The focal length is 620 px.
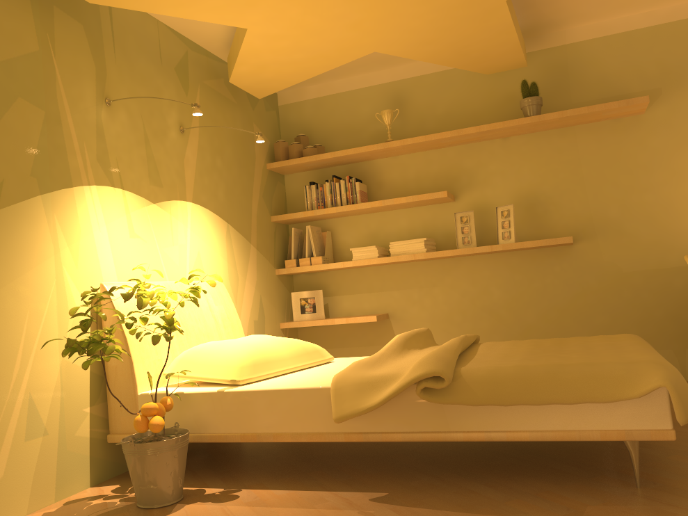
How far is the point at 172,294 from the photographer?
108 inches

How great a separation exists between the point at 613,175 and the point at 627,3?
108 centimetres

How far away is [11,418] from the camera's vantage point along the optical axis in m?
2.35

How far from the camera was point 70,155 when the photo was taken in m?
2.78

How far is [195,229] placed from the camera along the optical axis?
3.66 metres

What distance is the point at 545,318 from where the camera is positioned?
4207mm

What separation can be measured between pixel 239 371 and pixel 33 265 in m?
0.96

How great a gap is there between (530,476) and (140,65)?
9.12 feet

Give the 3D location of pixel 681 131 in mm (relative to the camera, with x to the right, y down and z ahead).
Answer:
(2157, -812, 3956)

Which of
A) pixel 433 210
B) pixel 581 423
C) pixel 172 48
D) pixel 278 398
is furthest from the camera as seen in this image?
pixel 433 210

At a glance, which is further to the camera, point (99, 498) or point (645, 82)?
point (645, 82)

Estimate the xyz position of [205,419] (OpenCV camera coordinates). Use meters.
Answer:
(-0.58, 0.68, 2.59)

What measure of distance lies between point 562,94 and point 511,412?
278cm

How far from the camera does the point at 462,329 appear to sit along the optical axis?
4.40 metres

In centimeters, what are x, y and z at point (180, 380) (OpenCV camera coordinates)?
(-80, 60, 302)

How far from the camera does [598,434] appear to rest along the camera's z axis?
6.75 ft

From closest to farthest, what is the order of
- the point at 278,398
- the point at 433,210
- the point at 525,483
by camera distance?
1. the point at 525,483
2. the point at 278,398
3. the point at 433,210

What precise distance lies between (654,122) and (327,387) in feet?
9.73

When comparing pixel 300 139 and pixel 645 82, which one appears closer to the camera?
pixel 645 82

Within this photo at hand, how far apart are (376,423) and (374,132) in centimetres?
282

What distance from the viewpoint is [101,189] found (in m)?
2.94

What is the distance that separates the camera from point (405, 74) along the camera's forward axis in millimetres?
4599

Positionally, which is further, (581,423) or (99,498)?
(99,498)
